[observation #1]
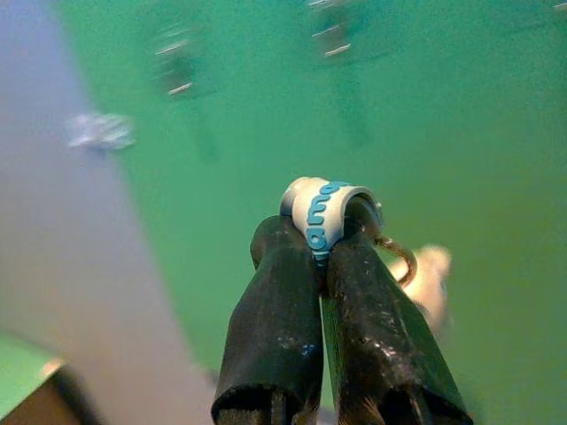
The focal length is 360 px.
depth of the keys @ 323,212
approx. 8.5 cm
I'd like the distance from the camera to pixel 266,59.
approx. 22.8 cm
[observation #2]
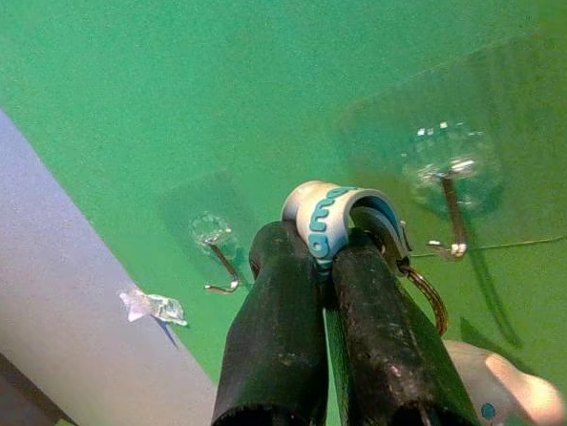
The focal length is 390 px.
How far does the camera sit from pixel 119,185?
approx. 21.6 cm
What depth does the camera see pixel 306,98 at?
approx. 13.3 cm
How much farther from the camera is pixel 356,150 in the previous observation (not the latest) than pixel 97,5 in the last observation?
6.9 cm
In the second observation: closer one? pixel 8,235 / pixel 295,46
pixel 295,46
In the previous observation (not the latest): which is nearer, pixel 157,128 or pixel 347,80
pixel 347,80
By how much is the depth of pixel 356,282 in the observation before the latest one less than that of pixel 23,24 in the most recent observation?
11.8 cm
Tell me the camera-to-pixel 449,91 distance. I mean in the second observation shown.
approx. 11.1 cm
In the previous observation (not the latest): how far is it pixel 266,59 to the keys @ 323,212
approx. 17.2 cm
